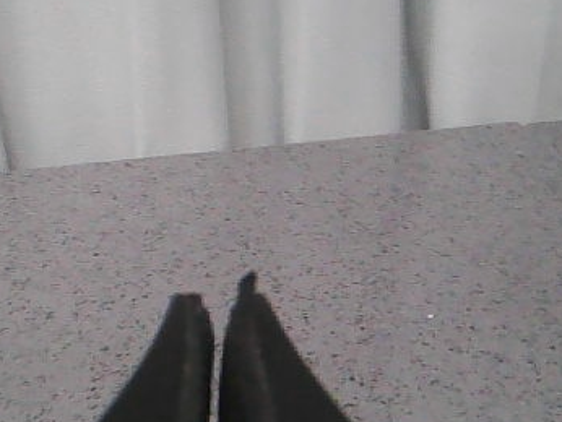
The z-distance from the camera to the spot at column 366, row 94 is 59 centimeters.
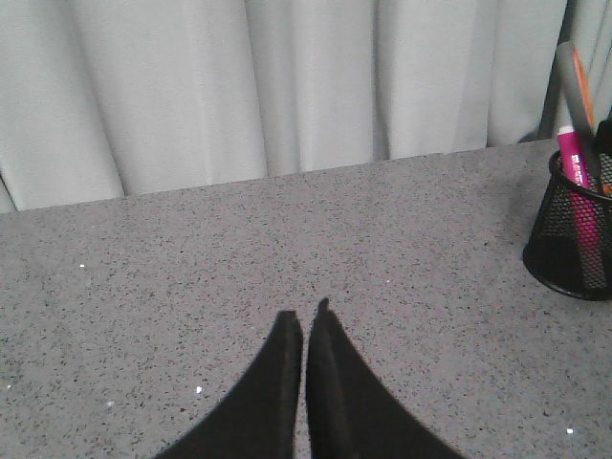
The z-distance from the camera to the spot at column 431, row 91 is 53 centimeters.
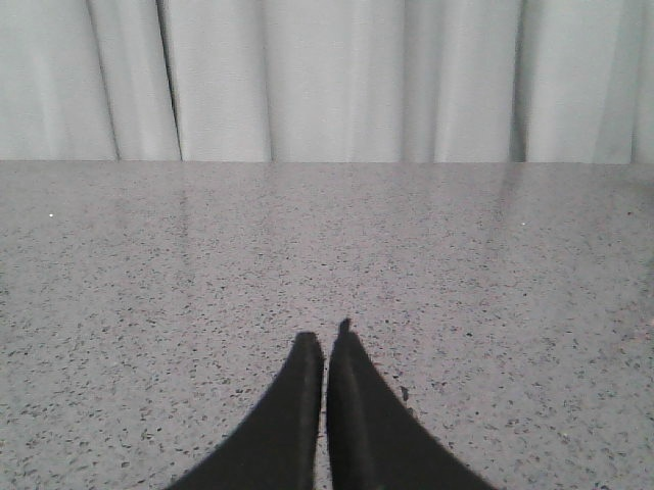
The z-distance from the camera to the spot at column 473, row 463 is 20 centimeters.
